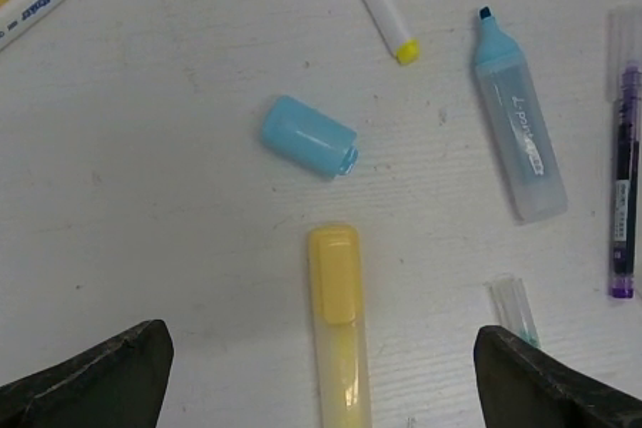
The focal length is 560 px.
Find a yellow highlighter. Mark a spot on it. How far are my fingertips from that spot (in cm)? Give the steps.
Where the fingertips would meet: at (319, 336), depth: about 14.9 cm
Yellow highlighter: at (337, 283), depth: about 25.8 cm
Ahead = object depth - fingertip depth = 25.8 - 14.9 = 10.9 cm
Right of the fingertips: about 0.4 cm
Down from the fingertips: about -1.2 cm
Distance = sqrt(ahead^2 + right^2 + down^2) = sqrt(10.9^2 + 0.4^2 + (-1.2)^2) = 11.0 cm
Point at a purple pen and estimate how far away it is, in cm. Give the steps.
Location: (628, 19)
Opposite edges: (615, 297), (628, 8)
Apparent span = sqrt((628 - 615)^2 + (297 - 8)^2) = 289 px
True span: about 14.3 cm
Distance = focal length * true span / apparent span = 560 * 14.3 / 289 = 27.7 cm
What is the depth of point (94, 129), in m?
0.26
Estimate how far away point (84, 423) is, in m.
0.10
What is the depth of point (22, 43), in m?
0.26
